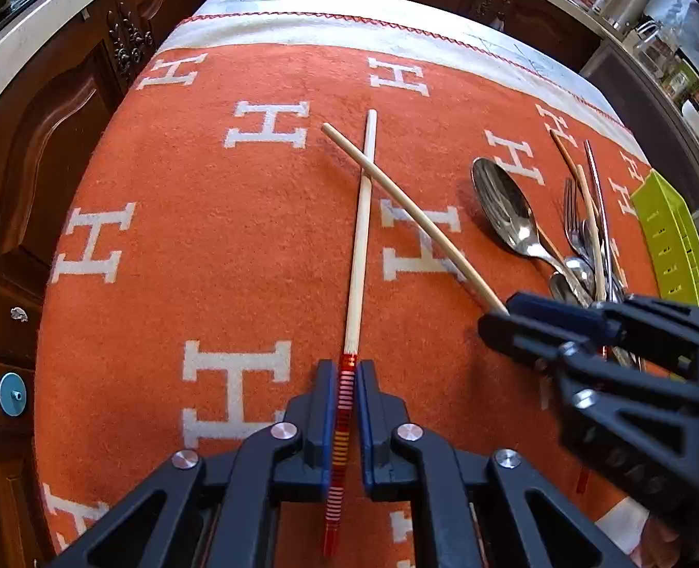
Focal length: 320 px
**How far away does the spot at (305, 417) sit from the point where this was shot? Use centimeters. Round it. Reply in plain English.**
The spot at (305, 417) has a depth from the camera of 9 centimeters.

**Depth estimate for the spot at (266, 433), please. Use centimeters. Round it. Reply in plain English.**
Along the camera's viewing axis, the spot at (266, 433) is 8 centimeters out.

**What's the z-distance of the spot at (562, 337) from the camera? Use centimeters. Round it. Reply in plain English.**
Measured from the camera, the spot at (562, 337) is 10 centimeters away.

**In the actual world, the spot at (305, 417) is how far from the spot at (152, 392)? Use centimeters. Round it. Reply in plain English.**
From the spot at (305, 417) to the spot at (152, 392) it is 7 centimeters.

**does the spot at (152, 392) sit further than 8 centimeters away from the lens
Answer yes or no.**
Yes

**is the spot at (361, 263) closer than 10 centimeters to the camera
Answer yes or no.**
No

